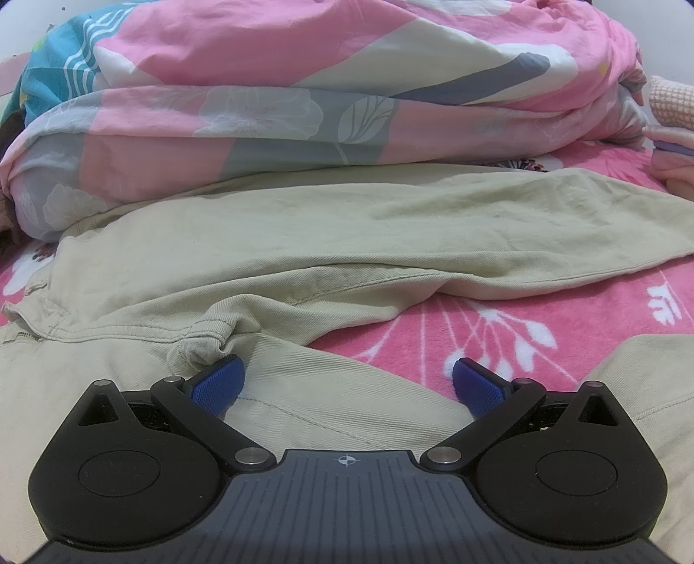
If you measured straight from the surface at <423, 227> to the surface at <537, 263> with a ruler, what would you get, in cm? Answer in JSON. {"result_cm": 8.5}
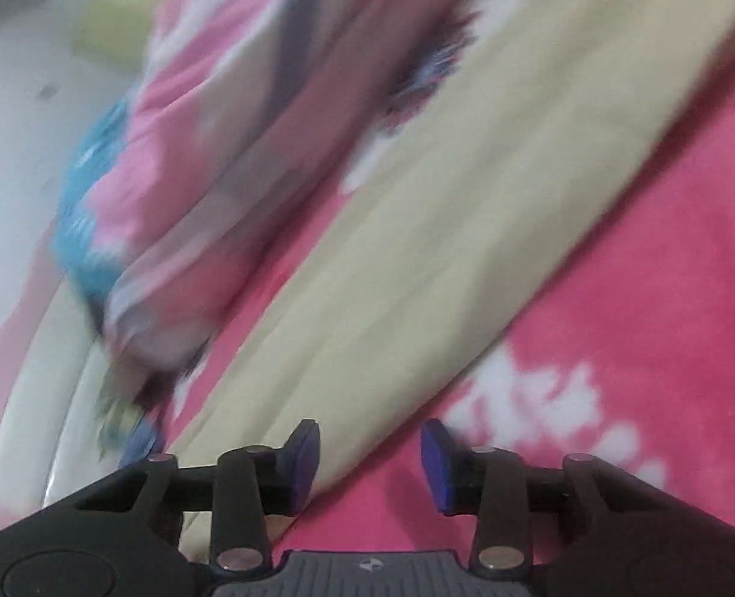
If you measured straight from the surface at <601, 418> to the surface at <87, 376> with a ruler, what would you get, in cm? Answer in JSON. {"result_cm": 138.1}
